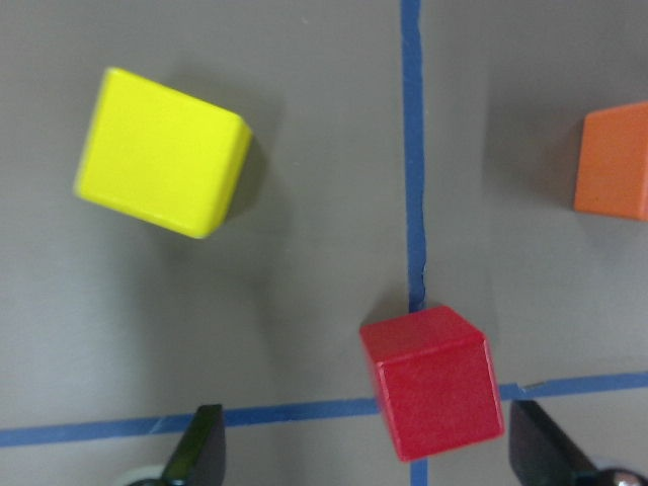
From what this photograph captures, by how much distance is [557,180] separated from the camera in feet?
0.784

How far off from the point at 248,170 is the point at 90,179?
0.239ft

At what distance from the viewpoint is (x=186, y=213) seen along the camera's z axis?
17.7 centimetres

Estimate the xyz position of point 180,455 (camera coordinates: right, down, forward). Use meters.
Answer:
(-0.036, 0.052, 0.116)

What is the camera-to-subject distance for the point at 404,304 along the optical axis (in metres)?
0.242

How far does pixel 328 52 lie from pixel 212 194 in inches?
3.68

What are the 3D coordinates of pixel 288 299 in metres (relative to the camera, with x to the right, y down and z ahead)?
(-0.019, 0.027, 0.237)

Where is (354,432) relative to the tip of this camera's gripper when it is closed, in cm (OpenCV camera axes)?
(0.3, 4.3, 9.1)

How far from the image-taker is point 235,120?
0.175 m

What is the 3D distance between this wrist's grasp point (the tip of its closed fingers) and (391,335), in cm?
6.4

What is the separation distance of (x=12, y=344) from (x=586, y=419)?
0.305 metres

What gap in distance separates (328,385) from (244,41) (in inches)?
6.86

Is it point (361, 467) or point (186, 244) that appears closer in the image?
point (186, 244)

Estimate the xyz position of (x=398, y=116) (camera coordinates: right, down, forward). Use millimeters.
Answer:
(35, -62, 227)

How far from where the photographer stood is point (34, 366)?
23.2 cm

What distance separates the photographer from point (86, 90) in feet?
0.701

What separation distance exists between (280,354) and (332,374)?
29 millimetres

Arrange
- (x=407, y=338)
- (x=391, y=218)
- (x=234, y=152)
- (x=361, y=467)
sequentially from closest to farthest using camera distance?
1. (x=234, y=152)
2. (x=407, y=338)
3. (x=391, y=218)
4. (x=361, y=467)

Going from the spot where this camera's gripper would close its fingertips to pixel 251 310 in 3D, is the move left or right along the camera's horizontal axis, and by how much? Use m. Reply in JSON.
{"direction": "left", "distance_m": 0.050}

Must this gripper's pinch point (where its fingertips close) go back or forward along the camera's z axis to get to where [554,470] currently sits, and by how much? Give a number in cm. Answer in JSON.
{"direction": "back", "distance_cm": 4.4}

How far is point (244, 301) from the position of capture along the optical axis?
23.5cm

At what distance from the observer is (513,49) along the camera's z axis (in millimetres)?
226

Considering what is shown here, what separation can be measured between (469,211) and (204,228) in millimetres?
133

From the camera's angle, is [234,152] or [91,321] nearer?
[234,152]

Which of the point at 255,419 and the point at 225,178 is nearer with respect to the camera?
the point at 225,178

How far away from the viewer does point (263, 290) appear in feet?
0.770

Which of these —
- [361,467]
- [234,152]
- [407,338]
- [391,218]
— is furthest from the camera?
[361,467]
